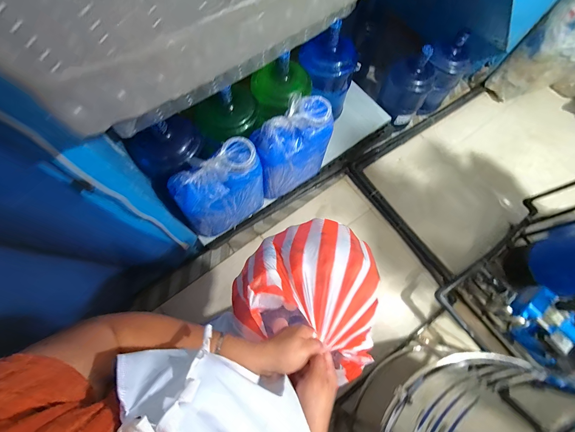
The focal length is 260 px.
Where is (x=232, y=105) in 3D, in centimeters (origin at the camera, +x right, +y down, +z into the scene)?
(-21.5, -43.0, 103.1)

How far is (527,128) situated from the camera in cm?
176.0

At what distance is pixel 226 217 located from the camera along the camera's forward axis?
1.092 meters

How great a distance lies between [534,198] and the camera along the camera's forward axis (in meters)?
1.398

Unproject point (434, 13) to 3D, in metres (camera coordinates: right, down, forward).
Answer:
(0.861, -1.184, 1.549)

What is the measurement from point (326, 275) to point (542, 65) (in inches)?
76.27

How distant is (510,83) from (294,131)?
1695 millimetres

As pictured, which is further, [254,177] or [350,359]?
[254,177]

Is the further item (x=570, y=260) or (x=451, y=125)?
(x=451, y=125)

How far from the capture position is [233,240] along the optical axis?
1.434m

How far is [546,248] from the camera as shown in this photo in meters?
1.225

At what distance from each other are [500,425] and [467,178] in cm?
121.5

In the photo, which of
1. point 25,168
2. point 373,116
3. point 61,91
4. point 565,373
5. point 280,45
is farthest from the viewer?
point 373,116

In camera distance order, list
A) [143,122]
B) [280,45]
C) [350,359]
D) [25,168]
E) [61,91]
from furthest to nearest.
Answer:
[280,45]
[143,122]
[25,168]
[350,359]
[61,91]

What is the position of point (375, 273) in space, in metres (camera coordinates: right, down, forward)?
(0.182, 0.118, 0.548)

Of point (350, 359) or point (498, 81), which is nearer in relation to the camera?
point (350, 359)

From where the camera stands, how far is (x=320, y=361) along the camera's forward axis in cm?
37.1

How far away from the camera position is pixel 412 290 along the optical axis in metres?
1.398

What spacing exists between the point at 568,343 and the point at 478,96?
1.582 meters

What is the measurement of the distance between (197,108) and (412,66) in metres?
1.148

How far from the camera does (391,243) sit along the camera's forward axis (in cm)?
148.1

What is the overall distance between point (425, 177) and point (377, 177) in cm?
29.1

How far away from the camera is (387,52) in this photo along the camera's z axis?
1.757 meters
